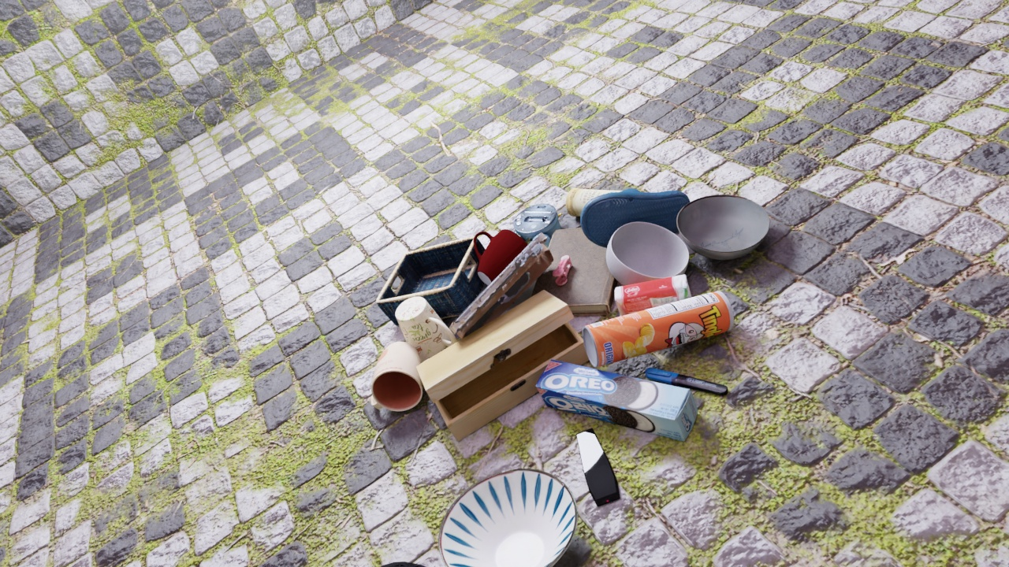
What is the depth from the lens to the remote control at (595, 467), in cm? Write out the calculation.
Edges: (584, 430), (610, 502)
Actual size parallel to the image plane ≈ 10.4 cm
Apparent size = √((610 − 584)² + (502 − 430)²) = 77 px
Focal length ≈ 720 px
Depth = focal length × actual size ÷ apparent size = 720 × 10.4 ÷ 77 = 97.2 cm
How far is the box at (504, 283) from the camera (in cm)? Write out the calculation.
Edges: (454, 335), (549, 240)
Actual size parallel to the image plane ≈ 22.3 cm
Apparent size = √((549 − 454)² + (335 − 240)²) = 134 px
Depth = focal length × actual size ÷ apparent size = 720 × 22.3 ÷ 134 = 119.8 cm
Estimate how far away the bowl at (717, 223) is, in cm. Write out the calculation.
Edges: (676, 227), (769, 227)
Actual size parallel to the image plane ≈ 15.4 cm
Apparent size = 769 − 676 = 93 px
Depth = focal length × actual size ÷ apparent size = 720 × 15.4 ÷ 93 = 119.2 cm
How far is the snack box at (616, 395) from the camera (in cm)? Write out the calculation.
Edges: (539, 378), (696, 419)
Actual size parallel to the image plane ≈ 23.1 cm
Apparent size = √((696 − 539)² + (419 − 378)²) = 162 px
Depth = focal length × actual size ÷ apparent size = 720 × 23.1 ÷ 162 = 102.7 cm
